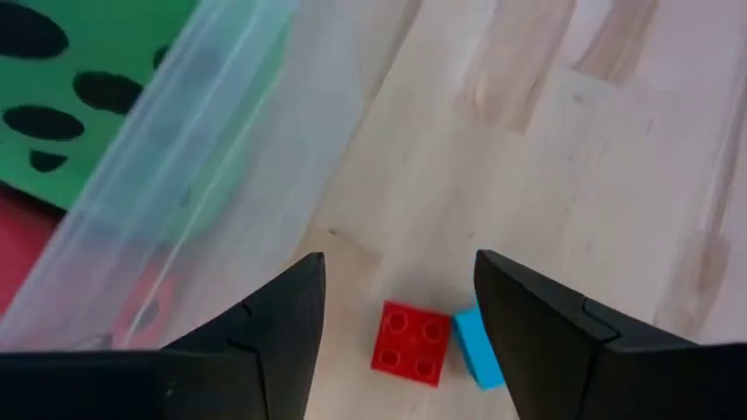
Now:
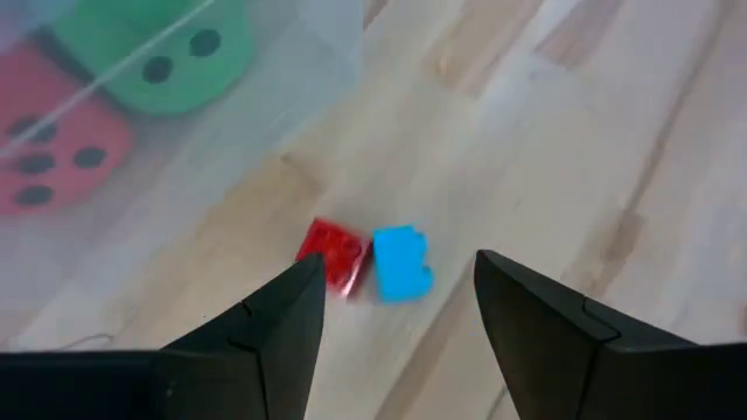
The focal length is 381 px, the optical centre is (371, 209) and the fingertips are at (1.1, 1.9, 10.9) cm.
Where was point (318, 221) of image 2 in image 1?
[389, 304]
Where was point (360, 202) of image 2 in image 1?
[425, 269]
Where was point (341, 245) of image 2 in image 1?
[423, 331]
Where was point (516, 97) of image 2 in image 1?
[566, 124]
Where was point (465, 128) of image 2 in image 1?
[517, 167]
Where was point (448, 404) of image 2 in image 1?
out of view
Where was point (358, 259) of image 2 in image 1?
[445, 345]
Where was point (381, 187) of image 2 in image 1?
[442, 248]
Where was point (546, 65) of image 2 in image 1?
[592, 83]
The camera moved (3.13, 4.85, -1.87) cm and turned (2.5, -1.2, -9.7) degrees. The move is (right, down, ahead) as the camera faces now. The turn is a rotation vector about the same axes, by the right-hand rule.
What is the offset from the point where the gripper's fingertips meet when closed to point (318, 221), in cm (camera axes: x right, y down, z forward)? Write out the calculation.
Same point in image 1: (389, 304)
Lens distortion: small
With the camera's turn undone = (389, 304) rotated by (-2.5, 1.2, 9.7) degrees = (379, 324)
Disparity in y = 324 - 221 = 103 px
Pixels from centre = 324 - 209 = 115 px
Depth = (focal length * move down - pixels from centre * move ahead) / disparity = (381 * 4.85 - 115 * (-1.87)) / 103 = (1847.85 - (-215.05)) / 103 = 2062.9 / 103 = 20.0 cm
Right of the camera = (x - centre x) * depth / focal length = (318 - 371) * 20.0 / 381 = -2.8 cm
Down from the camera = (y - centre y) * depth / focal length = (221 - 209) * 20.0 / 381 = 0.6 cm
Offset = (right, down, depth) - fingertips = (-2.8, 0.6, 20.0) - (1.1, 1.9, 10.9) = (-3.9, -1.3, 9.1) cm
Between the fingers? no
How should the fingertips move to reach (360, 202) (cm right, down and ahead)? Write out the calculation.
Same point in image 1: (425, 269)
Lens distortion: small
With the camera's turn undone = (425, 269) rotated by (-2.5, 1.2, 9.7) degrees = (421, 295)
Disparity in y = 295 - 202 = 93 px
Pixels from centre = 295 - 209 = 86 px
Depth = (focal length * move down - pixels from centre * move ahead) / disparity = (381 * 4.85 - 86 * (-1.87)) / 93 = (1847.85 - (-160.82)) / 93 = 2008.67 / 93 = 21.6 cm
Right of the camera = (x - centre x) * depth / focal length = (360 - 371) * 21.6 / 381 = -0.6 cm
Down from the camera = (y - centre y) * depth / focal length = (202 - 209) * 21.6 / 381 = -0.4 cm
Offset = (right, down, depth) - fingertips = (-0.6, -0.4, 21.6) - (1.1, 1.9, 10.9) = (-1.7, -2.3, 10.7) cm
Between the fingers? no
